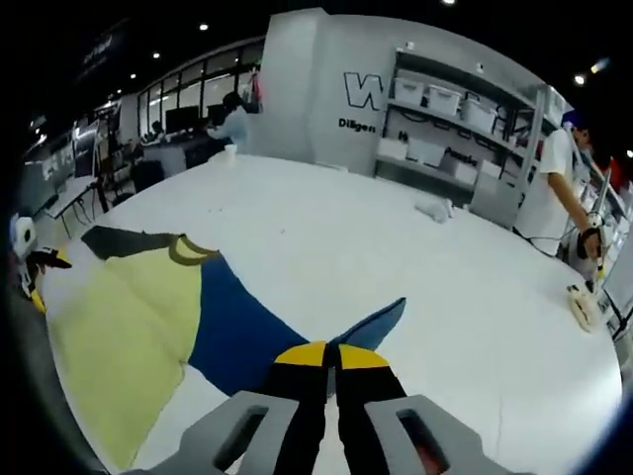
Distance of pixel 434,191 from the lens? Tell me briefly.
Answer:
Roughly 217.4 cm.
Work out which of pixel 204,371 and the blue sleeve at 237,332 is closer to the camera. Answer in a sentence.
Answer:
Pixel 204,371 is closest.
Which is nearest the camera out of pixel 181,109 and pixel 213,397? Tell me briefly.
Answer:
Pixel 213,397, by the look of it.
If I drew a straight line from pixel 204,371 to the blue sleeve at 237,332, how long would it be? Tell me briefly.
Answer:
7.5 cm or so.
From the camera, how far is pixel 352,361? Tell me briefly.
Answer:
Roughly 8.3 cm from the viewpoint.
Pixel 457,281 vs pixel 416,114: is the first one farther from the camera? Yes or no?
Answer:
no
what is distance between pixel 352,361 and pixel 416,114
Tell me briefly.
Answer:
Roughly 257.4 cm in a straight line.
